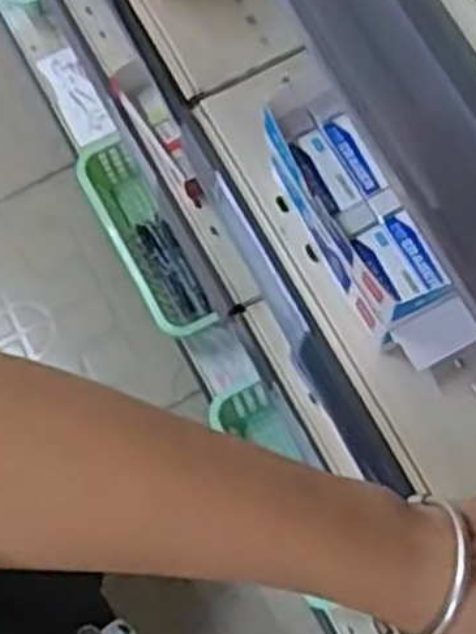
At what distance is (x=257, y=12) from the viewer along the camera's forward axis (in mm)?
518

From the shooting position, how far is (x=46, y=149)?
1.725 metres

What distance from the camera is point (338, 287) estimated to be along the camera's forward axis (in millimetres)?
453

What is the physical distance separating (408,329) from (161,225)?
823 millimetres

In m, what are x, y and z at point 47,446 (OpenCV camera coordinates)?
(-0.059, 0.040, 0.289)

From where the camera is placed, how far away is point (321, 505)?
33.1 centimetres

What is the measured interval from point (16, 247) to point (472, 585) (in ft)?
4.076

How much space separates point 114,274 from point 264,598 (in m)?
0.595

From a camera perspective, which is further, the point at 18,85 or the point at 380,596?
the point at 18,85

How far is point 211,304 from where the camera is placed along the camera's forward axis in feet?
3.764

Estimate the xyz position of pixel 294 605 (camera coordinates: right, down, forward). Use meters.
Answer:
(0.070, 0.361, 1.137)

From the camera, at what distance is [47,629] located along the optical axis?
371 millimetres

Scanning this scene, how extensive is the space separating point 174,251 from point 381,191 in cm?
78.2

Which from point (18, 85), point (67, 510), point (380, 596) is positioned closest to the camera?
point (67, 510)

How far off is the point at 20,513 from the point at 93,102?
3.611ft

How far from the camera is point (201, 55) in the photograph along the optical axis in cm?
51.4

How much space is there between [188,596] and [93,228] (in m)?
0.603

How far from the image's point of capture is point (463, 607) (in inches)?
13.35

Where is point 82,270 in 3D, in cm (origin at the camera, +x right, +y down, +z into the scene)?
(-24.4, -7.1, 149.2)

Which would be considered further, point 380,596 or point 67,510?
point 380,596

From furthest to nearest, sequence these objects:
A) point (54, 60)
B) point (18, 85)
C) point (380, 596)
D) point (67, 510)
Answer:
point (18, 85)
point (54, 60)
point (380, 596)
point (67, 510)

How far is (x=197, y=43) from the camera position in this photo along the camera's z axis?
52.2 cm

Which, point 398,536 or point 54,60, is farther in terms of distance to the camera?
point 54,60
